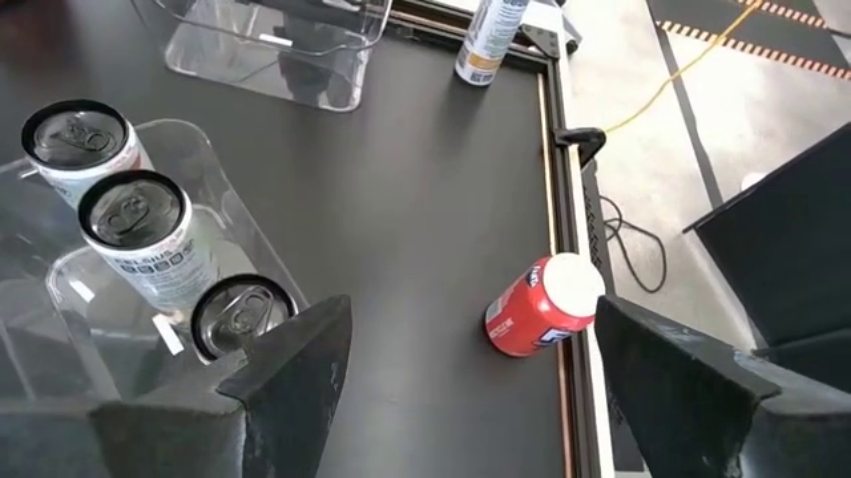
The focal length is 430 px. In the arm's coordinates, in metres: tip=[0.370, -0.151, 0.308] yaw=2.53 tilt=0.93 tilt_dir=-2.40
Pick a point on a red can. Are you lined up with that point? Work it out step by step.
Red can: pixel (545, 310)
Spot straight below the gripper: (342, 441)
Offset right in the image ≈ 0.136 m
Offset up in the image ≈ 0.087 m
Image right, in the arm's axes = (cos(yaw), sin(yaw)) = (cos(2.53), sin(2.53)) = (-0.819, 0.574)
Image up, in the arm's axes = (-sin(yaw), cos(yaw)) = (-0.574, -0.819)
Move = offset right * image right + offset up * image up = 0.136 * (-0.819, 0.574) + 0.087 * (-0.574, -0.819) = (-0.161, 0.007) m
New position = tip + move = (0.370, -0.151) + (-0.161, 0.007) = (0.209, -0.144) m
Length of the move = sqrt((-0.161)^2 + 0.007^2) = 0.161 m
Lined up (within 0.02 m)? 0.161 >= 0.02, so no
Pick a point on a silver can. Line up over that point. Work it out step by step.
Silver can: pixel (81, 144)
Spot straight below the gripper: (342, 441)
Offset right in the image ≈ -0.190 m
Offset up in the image ≈ 0.142 m
Image right, in the arm's axes = (cos(yaw), sin(yaw)) = (cos(2.53), sin(2.53)) = (-0.819, 0.574)
Image up, in the arm's axes = (-sin(yaw), cos(yaw)) = (-0.574, -0.819)
Move = offset right * image right + offset up * image up = -0.190 * (-0.819, 0.574) + 0.142 * (-0.574, -0.819) = (0.074, -0.225) m
New position = tip + move = (0.370, -0.151) + (0.074, -0.225) = (0.444, -0.376) m
Length of the move = sqrt(0.074^2 + (-0.225)^2) = 0.237 m
Lined up before moving (within 0.02 m)? 0.237 >= 0.02, so no
